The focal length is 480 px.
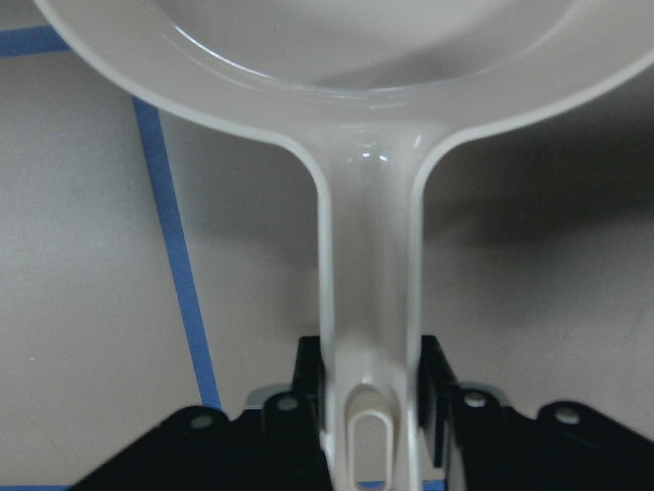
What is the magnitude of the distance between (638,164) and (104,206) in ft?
0.746

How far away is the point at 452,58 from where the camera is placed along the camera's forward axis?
18.4 centimetres

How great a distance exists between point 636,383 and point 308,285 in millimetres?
164

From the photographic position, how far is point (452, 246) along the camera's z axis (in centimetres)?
21.0

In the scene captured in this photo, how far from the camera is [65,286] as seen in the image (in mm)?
228

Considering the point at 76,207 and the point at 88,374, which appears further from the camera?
the point at 88,374

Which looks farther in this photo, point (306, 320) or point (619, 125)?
point (306, 320)

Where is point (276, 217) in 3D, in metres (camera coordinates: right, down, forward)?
(-0.026, -0.012, 0.210)

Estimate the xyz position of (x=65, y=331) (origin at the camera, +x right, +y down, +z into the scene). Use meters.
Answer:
(-0.134, 0.043, 0.237)

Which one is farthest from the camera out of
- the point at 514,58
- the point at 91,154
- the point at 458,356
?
the point at 458,356

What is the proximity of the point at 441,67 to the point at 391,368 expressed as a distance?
0.380ft

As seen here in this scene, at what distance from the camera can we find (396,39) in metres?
0.182

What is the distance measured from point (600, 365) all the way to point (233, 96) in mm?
204

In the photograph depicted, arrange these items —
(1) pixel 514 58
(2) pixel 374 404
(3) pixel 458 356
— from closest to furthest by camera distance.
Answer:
(2) pixel 374 404
(1) pixel 514 58
(3) pixel 458 356

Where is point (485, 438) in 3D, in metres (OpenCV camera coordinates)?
(0.028, 0.037, 0.090)

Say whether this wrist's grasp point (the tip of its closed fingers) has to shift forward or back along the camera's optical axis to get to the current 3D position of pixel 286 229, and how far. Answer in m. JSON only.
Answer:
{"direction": "forward", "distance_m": 0.053}

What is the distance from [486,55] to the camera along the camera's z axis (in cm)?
18.3

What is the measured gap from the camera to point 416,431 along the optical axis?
146mm

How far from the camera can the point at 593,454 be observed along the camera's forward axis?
0.307 feet

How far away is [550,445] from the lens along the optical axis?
10.0 cm

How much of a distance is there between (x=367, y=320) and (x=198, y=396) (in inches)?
5.10

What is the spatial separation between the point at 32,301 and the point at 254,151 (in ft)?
0.443

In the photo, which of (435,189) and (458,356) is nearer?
(435,189)

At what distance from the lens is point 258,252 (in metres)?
0.216

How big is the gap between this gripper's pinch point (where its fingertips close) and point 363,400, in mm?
13

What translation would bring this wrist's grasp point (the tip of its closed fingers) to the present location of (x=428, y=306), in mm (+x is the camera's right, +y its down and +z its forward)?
(32, -10, 62)

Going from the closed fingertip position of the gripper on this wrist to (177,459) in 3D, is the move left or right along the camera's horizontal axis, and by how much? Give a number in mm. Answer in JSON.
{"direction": "left", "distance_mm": 42}
